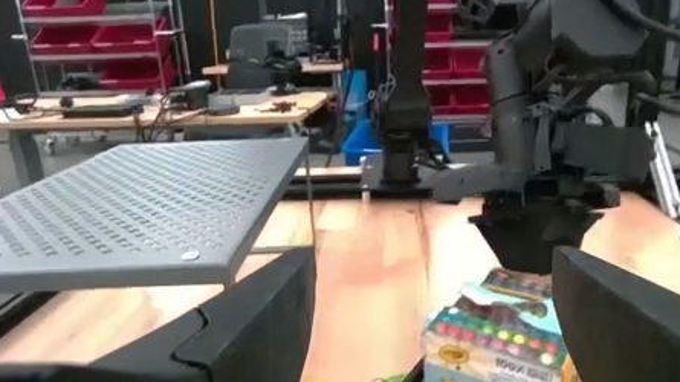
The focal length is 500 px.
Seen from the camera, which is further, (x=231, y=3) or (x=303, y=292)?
(x=231, y=3)

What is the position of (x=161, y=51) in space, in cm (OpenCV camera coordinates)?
(-151.6, -119.8, 439.6)

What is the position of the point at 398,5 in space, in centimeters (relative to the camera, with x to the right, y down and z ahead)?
(7.4, -23.5, 62.0)

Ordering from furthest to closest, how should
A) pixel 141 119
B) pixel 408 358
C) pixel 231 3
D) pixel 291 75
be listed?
pixel 231 3 → pixel 291 75 → pixel 141 119 → pixel 408 358

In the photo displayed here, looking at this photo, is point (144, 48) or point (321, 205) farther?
point (144, 48)

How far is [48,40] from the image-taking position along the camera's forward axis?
456.0cm

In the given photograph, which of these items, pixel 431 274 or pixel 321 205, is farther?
pixel 321 205

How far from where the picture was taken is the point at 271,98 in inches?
90.89

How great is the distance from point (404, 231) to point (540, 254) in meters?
0.299

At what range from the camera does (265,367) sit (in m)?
0.078

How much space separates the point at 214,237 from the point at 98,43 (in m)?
4.753

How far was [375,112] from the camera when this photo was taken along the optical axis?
2.427 ft

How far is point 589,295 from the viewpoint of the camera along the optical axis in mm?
85

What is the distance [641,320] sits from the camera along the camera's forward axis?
0.070 m

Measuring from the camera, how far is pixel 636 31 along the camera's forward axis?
296mm

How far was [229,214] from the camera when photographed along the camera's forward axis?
0.346 m

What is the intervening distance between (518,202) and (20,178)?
2901 mm

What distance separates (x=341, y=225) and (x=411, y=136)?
17.6 centimetres

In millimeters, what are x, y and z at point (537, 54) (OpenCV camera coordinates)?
(131, -91, 317)

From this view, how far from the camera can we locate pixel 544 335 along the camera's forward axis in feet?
0.790

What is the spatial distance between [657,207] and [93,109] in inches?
86.79

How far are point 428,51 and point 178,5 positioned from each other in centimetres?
229.6

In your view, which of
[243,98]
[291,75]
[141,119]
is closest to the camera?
[141,119]
